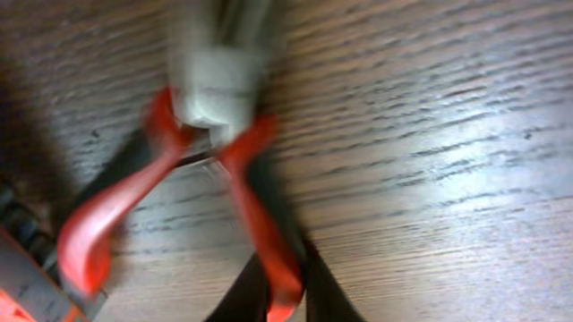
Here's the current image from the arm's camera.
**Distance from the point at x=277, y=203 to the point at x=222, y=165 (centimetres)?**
About 1.9 cm apart.

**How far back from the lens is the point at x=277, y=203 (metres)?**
0.081 m.

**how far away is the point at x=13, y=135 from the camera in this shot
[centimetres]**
It's about 7.5 cm away.

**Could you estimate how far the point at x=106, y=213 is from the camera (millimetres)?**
83 mm from the camera.

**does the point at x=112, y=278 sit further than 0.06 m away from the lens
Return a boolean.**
true

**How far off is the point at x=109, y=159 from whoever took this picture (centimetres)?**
About 7.8 cm.

